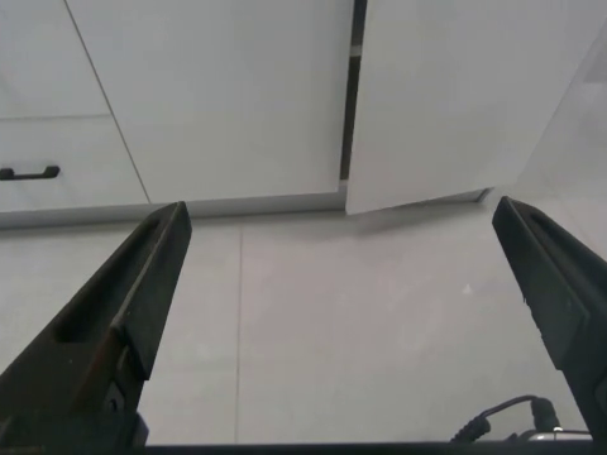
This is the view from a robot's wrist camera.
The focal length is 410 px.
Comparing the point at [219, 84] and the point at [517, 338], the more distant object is the point at [517, 338].
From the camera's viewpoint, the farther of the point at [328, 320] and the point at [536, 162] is the point at [536, 162].
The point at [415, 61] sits 637 mm from the camera.
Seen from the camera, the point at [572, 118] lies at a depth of 1201 mm.
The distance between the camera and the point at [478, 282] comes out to 837 mm.
